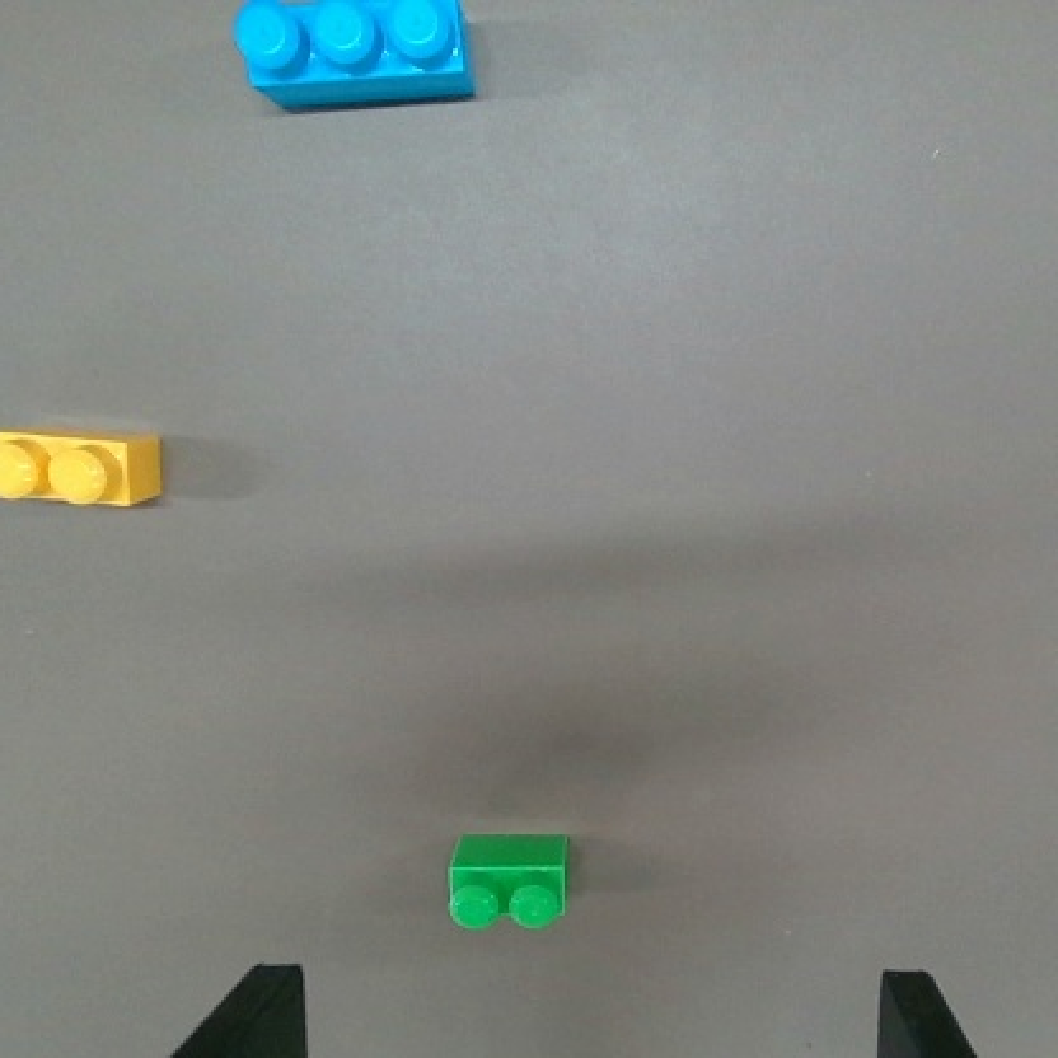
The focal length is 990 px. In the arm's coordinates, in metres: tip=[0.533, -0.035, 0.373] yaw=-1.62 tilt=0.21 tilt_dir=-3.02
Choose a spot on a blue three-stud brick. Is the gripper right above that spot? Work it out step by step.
Blue three-stud brick: pixel (352, 47)
Spot straight below the gripper: (612, 529)
Error right in the picture ≈ -0.102 m
Error up in the picture ≈ 0.221 m
Picture right, in the arm's axes = (cos(yaw), sin(yaw)) = (cos(-1.62), sin(-1.62)) = (-0.049, -0.999)
Picture up, in the arm's axes = (-sin(yaw), cos(yaw)) = (0.999, -0.049)
Move = error right × picture right + error up × picture up = -0.102 × (-0.049, -0.999) + 0.221 × (0.999, -0.049) = (0.226, 0.091) m
Goal = tip + move = (0.533, -0.035) + (0.226, 0.091) = (0.759, 0.056) m
Distance to move = √(0.226² + 0.091²) = 0.244 m
Lined up (within 0.02 m)? 0.244 ≥ 0.02, so no
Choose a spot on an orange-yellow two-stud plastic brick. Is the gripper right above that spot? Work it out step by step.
Orange-yellow two-stud plastic brick: pixel (69, 469)
Spot straight below the gripper: (612, 529)
Error right in the picture ≈ -0.250 m
Error up in the picture ≈ 0.048 m
Picture right, in the arm's axes = (cos(yaw), sin(yaw)) = (cos(-1.62), sin(-1.62)) = (-0.049, -0.999)
Picture up, in the arm's axes = (-sin(yaw), cos(yaw)) = (0.999, -0.049)
Move = error right × picture right + error up × picture up = -0.250 × (-0.049, -0.999) + 0.048 × (0.999, -0.049) = (0.060, 0.247) m
Goal = tip + move = (0.533, -0.035) + (0.060, 0.247) = (0.593, 0.212) m
Distance to move = √(0.060² + 0.247²) = 0.254 m
Lined up (within 0.02 m)? 0.254 ≥ 0.02, so no
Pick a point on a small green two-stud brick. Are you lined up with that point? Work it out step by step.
Small green two-stud brick: pixel (509, 881)
Spot straight below the gripper: (612, 529)
Error right in the picture ≈ -0.063 m
Error up in the picture ≈ -0.189 m
Picture right, in the arm's axes = (cos(yaw), sin(yaw)) = (cos(-1.62), sin(-1.62)) = (-0.049, -0.999)
Picture up, in the arm's axes = (-sin(yaw), cos(yaw)) = (0.999, -0.049)
Move = error right × picture right + error up × picture up = -0.063 × (-0.049, -0.999) + (-0.189) × (0.999, -0.049) = (-0.186, 0.072) m
Goal = tip + move = (0.533, -0.035) + (-0.186, 0.072) = (0.347, 0.037) m
Distance to move = √((-0.186)² + 0.072²) = 0.199 m
Lined up (within 0.02 m)? 0.199 ≥ 0.02, so no
